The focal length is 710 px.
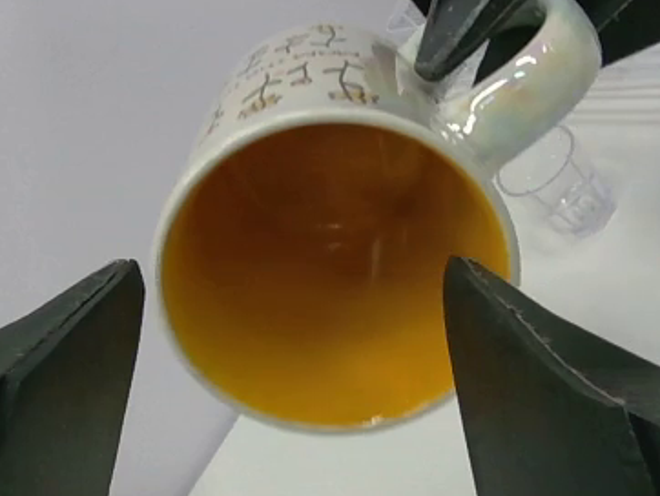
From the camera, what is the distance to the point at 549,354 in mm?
94

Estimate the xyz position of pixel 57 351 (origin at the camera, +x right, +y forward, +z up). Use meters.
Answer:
(-0.037, 0.097, -0.014)

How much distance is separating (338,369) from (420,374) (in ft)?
0.076

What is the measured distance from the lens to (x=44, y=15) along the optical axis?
23.20 inches

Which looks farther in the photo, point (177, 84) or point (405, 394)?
point (177, 84)

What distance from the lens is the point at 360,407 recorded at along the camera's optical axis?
0.624 ft

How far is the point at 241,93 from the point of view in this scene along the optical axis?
17.8 cm

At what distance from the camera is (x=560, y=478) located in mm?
87

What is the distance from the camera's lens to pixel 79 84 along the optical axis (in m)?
0.615

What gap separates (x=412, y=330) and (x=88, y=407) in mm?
107

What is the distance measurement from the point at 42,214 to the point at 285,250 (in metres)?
0.471

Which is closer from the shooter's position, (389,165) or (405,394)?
(405,394)

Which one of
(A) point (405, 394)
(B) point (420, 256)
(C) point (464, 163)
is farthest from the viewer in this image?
(B) point (420, 256)

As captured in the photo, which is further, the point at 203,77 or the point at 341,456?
the point at 203,77

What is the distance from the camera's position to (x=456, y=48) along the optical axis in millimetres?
179

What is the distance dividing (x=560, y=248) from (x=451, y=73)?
0.403m

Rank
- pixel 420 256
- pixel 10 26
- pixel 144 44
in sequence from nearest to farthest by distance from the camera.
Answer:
1. pixel 420 256
2. pixel 10 26
3. pixel 144 44

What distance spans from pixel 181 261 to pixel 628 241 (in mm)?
416

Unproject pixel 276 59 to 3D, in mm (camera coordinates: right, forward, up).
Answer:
(-15, 190, 51)

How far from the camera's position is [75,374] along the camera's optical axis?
10.5cm

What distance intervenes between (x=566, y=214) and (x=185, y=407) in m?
0.417

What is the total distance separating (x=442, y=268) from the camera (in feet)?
0.658

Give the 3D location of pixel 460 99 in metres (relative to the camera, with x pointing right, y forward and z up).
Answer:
(0.032, 0.173, 0.036)
